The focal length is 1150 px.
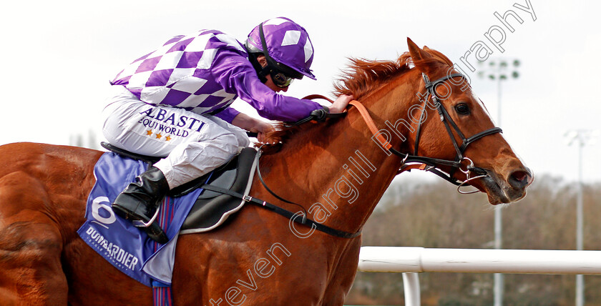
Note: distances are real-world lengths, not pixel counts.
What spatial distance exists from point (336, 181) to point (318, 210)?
191 mm

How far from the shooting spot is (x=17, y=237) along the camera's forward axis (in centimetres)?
543

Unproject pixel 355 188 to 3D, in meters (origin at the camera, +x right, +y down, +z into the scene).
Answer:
(0.29, 0.18, 5.93)

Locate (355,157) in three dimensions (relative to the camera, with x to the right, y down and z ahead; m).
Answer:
(0.28, 0.02, 5.99)

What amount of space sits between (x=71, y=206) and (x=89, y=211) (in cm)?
11

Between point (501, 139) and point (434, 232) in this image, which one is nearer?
point (501, 139)

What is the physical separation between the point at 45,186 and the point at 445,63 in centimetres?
220

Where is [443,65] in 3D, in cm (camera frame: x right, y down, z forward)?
(76, -47, 614)

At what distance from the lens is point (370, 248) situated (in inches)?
317

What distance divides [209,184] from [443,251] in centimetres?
230

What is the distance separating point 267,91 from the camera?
5.79m

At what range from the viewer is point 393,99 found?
240 inches

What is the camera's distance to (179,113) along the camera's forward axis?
6180 millimetres

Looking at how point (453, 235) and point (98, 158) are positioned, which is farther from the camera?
point (453, 235)

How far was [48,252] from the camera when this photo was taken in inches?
214

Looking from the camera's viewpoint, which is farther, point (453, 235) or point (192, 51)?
point (453, 235)

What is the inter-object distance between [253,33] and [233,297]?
1.70 m

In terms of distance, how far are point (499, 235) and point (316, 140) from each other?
5386cm

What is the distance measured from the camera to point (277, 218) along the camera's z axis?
5758mm

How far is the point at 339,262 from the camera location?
6.06 m

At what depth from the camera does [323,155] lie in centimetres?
607
